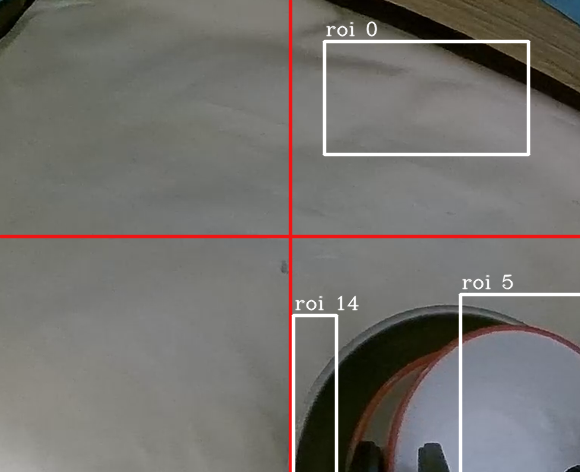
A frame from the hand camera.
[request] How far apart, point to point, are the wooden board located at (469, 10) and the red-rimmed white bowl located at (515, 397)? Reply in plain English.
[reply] Close to 7.6 in.
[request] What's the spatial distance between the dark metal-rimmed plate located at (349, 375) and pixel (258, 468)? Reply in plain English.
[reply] Around 1.9 in, point to point.
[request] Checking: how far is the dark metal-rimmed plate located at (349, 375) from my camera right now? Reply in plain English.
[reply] It's 6.7 in away.
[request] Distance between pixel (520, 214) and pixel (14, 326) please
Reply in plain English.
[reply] About 9.5 in apart.
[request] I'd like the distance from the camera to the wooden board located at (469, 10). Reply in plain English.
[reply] Around 10.3 in.
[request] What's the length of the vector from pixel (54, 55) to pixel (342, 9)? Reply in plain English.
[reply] It comes to 6.3 in.
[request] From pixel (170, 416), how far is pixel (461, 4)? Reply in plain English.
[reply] Looks like 9.1 in.
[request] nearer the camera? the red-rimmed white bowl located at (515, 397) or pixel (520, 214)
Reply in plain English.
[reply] I'd say the red-rimmed white bowl located at (515, 397).
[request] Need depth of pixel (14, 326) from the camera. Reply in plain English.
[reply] 7.4 in from the camera.
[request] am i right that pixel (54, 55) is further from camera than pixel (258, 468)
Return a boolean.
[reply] true
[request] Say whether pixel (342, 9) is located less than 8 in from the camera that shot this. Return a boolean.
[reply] false
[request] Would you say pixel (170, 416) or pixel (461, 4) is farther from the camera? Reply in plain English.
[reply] Pixel (461, 4) lies farther out.
